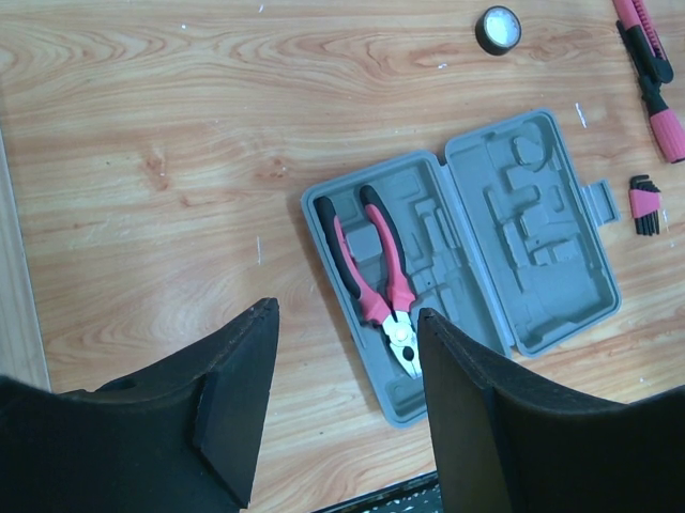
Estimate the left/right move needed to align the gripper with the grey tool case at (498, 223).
Close to 13.1 cm to the right.
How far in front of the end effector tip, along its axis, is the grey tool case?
That'd be 18.8 cm.
